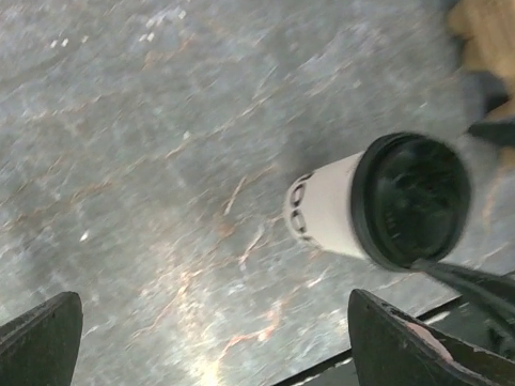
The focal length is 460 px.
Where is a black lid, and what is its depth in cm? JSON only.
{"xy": [410, 188], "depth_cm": 27.9}
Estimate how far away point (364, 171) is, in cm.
27.7
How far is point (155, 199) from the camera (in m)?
0.34
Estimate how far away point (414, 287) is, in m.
0.44
